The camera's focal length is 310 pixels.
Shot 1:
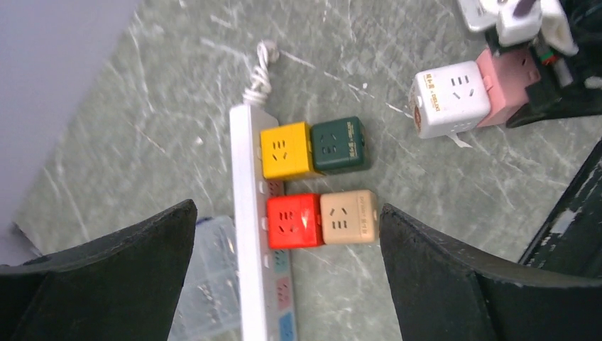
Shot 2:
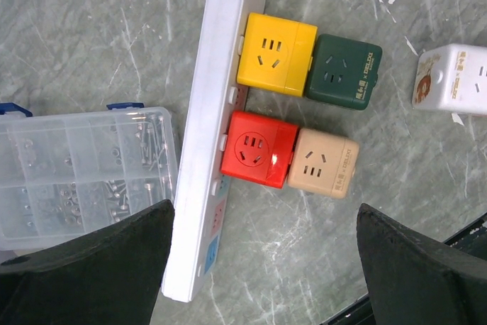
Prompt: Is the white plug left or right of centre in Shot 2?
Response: right

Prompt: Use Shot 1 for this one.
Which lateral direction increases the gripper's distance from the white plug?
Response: left

